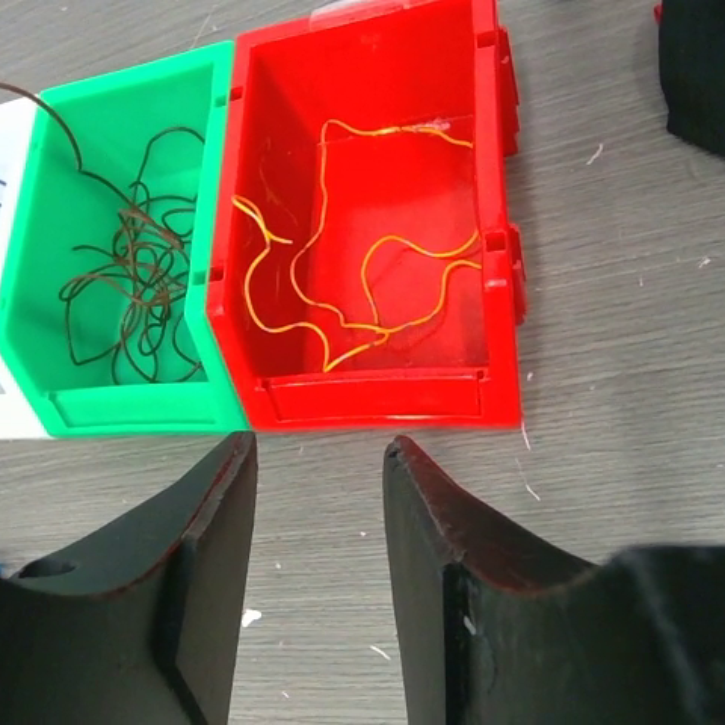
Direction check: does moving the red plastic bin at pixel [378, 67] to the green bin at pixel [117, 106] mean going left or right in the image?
left
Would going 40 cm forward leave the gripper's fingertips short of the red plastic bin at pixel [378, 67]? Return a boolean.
False
